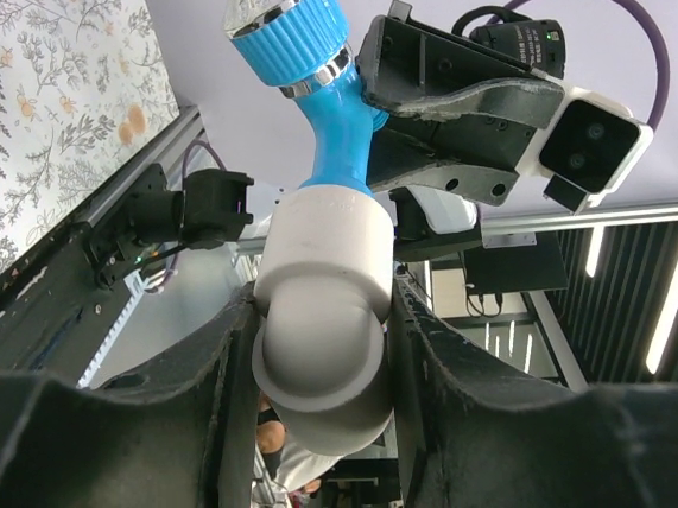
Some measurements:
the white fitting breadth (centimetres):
3
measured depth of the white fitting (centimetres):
11
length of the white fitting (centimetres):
7
